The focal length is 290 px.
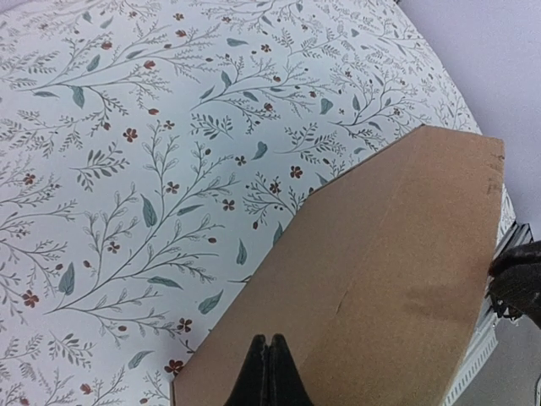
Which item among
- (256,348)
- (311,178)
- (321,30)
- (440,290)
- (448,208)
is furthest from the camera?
(321,30)

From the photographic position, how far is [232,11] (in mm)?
394

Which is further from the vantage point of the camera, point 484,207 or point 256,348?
point 484,207

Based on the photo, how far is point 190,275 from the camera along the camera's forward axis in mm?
272

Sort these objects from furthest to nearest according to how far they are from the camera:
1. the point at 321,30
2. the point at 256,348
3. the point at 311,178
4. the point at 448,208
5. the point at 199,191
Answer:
1. the point at 321,30
2. the point at 311,178
3. the point at 199,191
4. the point at 448,208
5. the point at 256,348

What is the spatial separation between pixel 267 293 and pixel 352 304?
0.104 meters

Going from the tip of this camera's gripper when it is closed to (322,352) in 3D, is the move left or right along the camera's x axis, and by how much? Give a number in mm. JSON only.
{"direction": "right", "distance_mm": 22}

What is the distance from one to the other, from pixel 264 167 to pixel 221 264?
0.397 ft

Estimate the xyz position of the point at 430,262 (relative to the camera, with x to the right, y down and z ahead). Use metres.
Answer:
(0.073, 0.029, 0.114)

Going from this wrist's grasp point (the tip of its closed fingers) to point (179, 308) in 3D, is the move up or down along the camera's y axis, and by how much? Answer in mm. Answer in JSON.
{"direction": "down", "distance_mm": 54}

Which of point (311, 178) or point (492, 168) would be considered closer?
point (492, 168)

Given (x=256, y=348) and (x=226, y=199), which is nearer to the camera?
(x=256, y=348)

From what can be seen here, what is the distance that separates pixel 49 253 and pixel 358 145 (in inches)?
15.95

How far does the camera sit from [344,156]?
377 mm

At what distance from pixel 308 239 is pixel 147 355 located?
7.49 inches

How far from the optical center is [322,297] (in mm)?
138

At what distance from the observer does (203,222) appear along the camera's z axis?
0.957 feet

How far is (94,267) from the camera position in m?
0.242

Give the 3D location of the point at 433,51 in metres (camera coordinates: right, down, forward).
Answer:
(0.422, -0.377, 0.587)

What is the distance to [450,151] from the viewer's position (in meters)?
0.151

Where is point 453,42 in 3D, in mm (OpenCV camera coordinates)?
(492, -414, 578)

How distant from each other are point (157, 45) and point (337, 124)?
0.274 meters

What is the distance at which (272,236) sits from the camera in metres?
0.311

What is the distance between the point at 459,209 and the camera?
0.409ft

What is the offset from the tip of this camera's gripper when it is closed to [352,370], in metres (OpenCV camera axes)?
(0.032, 0.014, 0.003)

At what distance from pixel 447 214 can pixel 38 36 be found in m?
0.507

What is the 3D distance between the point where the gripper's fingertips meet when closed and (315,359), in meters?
0.026
